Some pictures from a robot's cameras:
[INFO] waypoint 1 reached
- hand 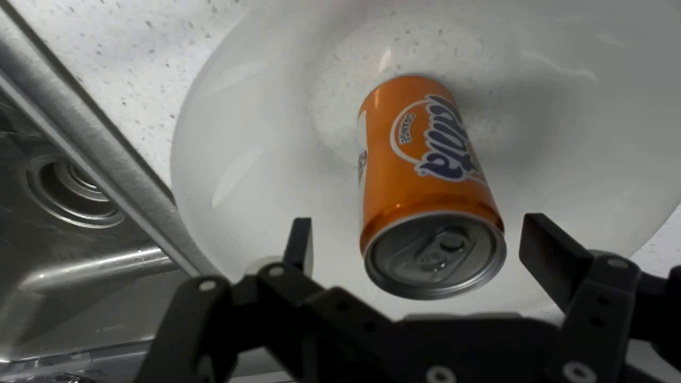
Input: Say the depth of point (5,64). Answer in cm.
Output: 21 cm
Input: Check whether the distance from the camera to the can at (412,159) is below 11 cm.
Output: no
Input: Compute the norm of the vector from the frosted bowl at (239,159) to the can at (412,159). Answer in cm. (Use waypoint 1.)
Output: 9 cm
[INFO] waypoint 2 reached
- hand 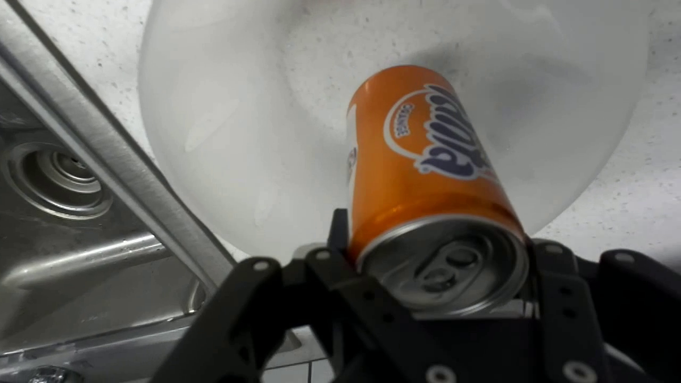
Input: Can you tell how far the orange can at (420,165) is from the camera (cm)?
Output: 13 cm
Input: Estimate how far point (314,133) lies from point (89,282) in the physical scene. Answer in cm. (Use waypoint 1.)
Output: 46 cm
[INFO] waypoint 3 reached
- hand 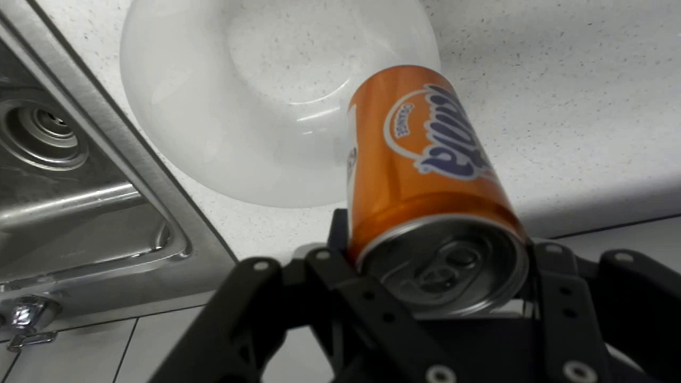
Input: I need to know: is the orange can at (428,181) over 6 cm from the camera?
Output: yes
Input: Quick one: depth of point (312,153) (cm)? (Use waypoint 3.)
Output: 34 cm
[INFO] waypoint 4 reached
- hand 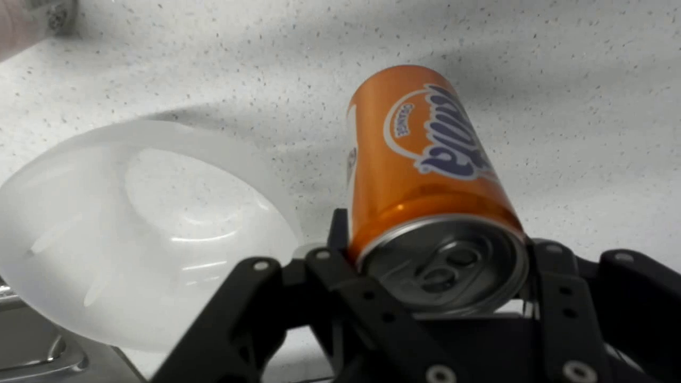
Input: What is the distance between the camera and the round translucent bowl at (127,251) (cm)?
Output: 35 cm
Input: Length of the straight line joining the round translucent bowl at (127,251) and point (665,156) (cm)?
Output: 49 cm
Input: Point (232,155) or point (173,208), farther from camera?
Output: point (173,208)
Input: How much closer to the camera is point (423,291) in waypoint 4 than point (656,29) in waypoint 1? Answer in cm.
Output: 6 cm
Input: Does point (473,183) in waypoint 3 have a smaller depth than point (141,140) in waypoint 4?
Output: yes
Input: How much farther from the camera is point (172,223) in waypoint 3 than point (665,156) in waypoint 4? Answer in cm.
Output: 11 cm
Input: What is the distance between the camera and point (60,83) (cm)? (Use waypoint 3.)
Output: 33 cm
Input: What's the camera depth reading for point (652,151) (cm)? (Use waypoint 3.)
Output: 41 cm
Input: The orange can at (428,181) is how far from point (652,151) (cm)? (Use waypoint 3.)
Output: 42 cm
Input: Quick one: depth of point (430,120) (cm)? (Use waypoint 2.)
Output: 15 cm
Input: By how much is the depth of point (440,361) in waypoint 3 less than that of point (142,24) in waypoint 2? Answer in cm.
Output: 14 cm
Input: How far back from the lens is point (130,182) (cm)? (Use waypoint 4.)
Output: 32 cm
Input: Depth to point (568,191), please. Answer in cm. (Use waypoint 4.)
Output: 37 cm
